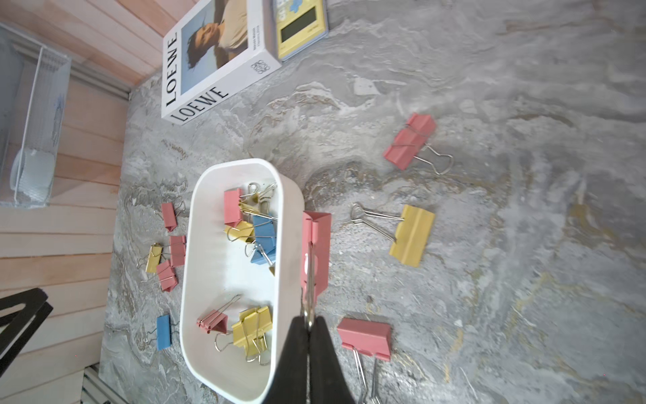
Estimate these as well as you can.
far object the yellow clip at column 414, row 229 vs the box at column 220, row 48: the box
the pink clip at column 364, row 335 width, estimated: 3.2 cm
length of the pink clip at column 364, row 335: 5.2 cm
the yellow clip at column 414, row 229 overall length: 5.0 cm
